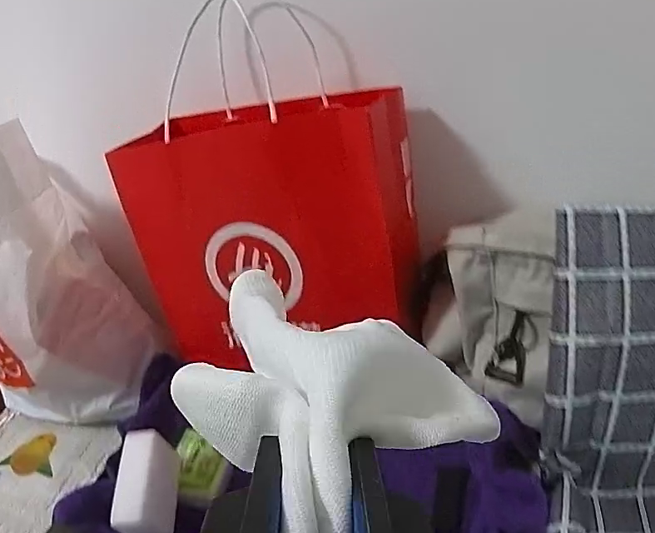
Straight-line distance, pixel (x=3, y=301) to pixel (x=608, y=154) (mm)? No need to be exact. Answer: 566 mm.
Camera-to-pixel (x=37, y=210) range (mm)? No need to be exact. Answer: 400 mm.
Do you think pixel (x=112, y=405) or pixel (x=3, y=301) is closer to the camera? Answer: Pixel (x=3, y=301).
Pixel (x=553, y=256) or pixel (x=608, y=154): which one is nearer the camera? Answer: Pixel (x=553, y=256).
How much more depth does pixel (x=409, y=473) have than pixel (x=545, y=439) (mm)? No need to be exact. Answer: 65 mm.
